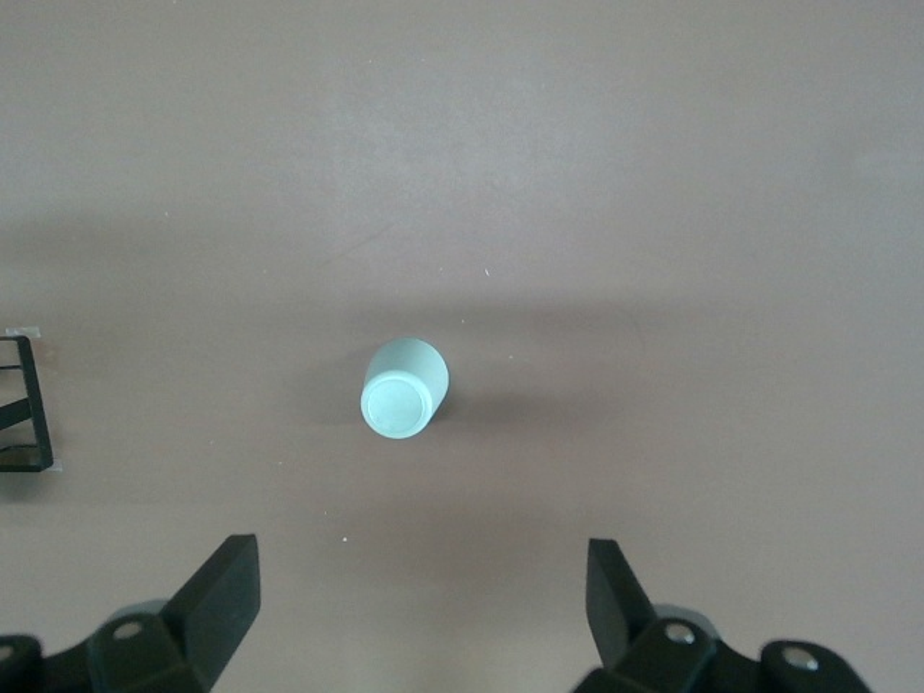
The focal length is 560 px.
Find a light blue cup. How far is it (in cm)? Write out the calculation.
Position in the image: (406, 386)
Endpoints: (368, 370), (437, 405)
Span in the image = √((437 - 368)² + (405 - 370)²) = 77 px
Actual span ≈ 6.2 cm
Distance = focal length · actual span / span in the image = 560 · 6.2 / 77 = 45.1 cm
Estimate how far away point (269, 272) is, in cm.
49.8
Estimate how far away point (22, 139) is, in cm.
47.6
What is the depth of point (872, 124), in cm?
46.6
